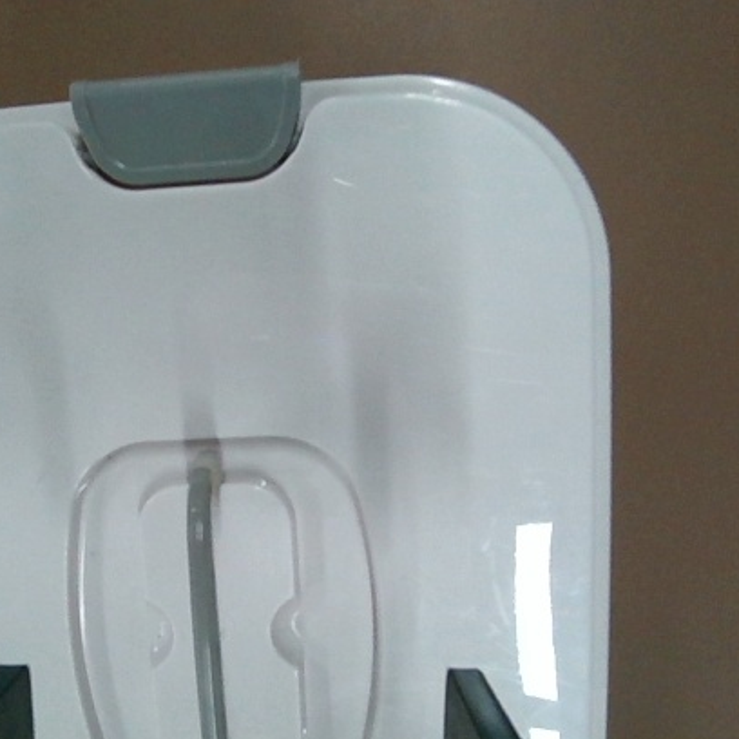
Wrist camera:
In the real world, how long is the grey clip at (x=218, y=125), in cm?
6.0 centimeters.
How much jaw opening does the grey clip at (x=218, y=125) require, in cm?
2.8 centimeters.
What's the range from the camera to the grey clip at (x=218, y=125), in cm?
19.1 centimeters.
